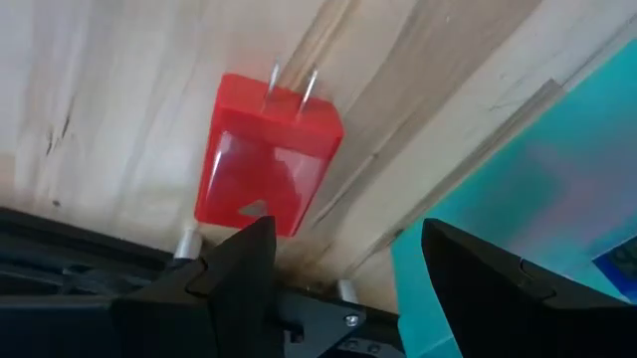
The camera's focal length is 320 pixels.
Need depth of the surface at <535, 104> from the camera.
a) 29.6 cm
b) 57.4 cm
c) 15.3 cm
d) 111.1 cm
c

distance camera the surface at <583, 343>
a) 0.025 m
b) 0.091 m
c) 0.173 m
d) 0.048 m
d

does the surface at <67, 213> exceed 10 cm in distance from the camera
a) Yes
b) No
a

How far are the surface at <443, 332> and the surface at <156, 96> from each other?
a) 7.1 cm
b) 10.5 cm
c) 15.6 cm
c

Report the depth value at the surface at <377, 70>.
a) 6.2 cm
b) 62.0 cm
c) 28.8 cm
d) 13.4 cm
d

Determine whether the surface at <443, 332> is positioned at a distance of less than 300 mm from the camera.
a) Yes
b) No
a

